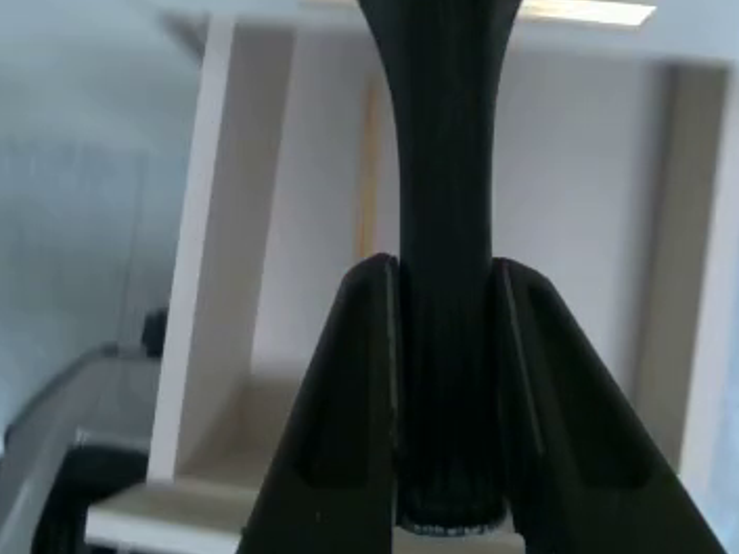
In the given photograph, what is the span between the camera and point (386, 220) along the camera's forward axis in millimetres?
590

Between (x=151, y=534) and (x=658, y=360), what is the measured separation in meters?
0.38

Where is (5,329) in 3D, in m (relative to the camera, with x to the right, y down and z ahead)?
(-0.584, 0.085, 1.107)

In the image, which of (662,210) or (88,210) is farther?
(88,210)

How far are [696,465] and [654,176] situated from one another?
25.1 centimetres

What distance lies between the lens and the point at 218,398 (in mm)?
536

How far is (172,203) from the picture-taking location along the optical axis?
106.7cm

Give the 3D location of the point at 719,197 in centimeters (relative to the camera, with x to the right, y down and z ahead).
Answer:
(23.0, -5.2, 44.0)

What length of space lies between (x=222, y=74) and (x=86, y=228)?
0.72 m

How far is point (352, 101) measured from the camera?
59.9 centimetres

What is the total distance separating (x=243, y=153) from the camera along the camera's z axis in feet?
1.69

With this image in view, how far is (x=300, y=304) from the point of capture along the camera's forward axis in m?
0.60

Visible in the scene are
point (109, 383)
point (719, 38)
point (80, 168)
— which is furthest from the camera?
point (80, 168)

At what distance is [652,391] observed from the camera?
20.46 inches

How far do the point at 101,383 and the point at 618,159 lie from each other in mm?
579

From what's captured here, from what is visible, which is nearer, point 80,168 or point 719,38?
point 719,38

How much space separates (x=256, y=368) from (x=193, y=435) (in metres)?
0.12

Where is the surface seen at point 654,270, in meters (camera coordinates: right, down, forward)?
(0.240, -0.005, 0.565)

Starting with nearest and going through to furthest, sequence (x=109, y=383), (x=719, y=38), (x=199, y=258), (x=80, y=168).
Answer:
1. (x=719, y=38)
2. (x=199, y=258)
3. (x=109, y=383)
4. (x=80, y=168)

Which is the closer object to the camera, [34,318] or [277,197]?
[277,197]

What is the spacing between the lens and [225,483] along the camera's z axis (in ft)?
1.57

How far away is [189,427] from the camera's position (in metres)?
0.48

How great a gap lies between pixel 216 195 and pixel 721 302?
348 millimetres
